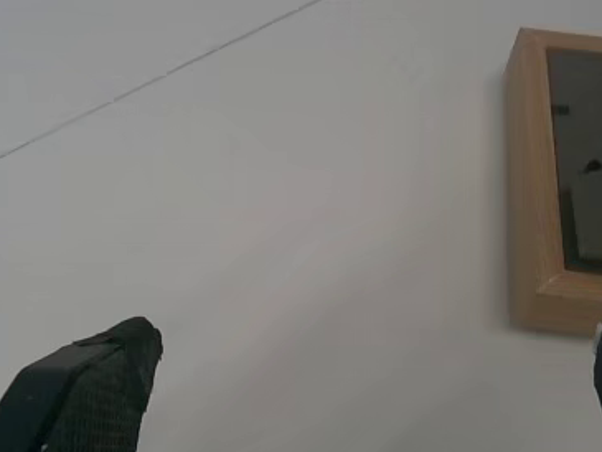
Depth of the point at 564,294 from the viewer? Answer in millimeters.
170 mm
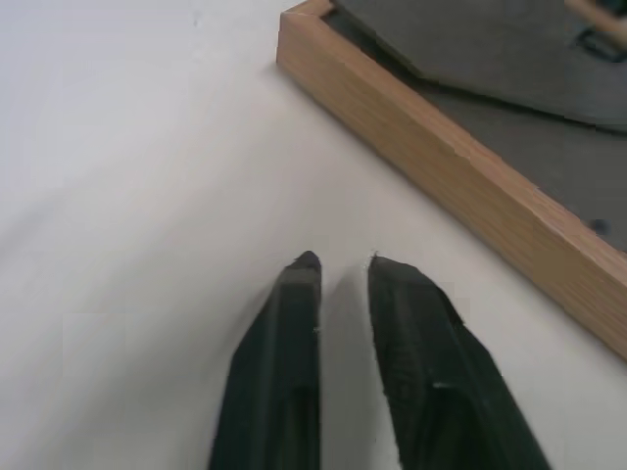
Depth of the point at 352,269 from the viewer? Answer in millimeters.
113 mm
